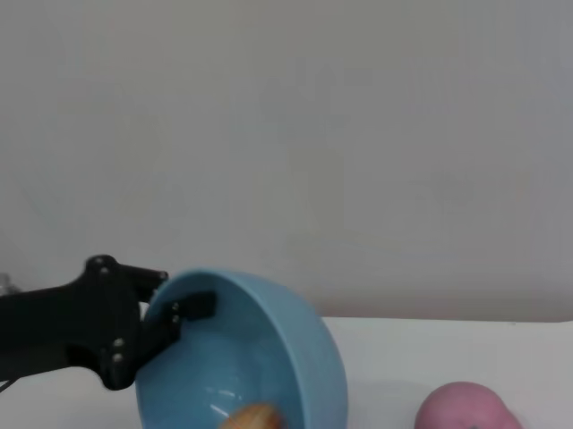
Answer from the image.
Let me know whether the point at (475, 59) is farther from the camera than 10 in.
yes
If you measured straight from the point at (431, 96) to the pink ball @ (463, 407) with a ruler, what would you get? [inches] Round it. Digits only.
9
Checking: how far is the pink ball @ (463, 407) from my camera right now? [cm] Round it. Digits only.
32
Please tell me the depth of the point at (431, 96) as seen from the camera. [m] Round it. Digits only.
0.42
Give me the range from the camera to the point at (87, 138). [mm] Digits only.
595
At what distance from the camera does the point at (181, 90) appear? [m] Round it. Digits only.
0.51
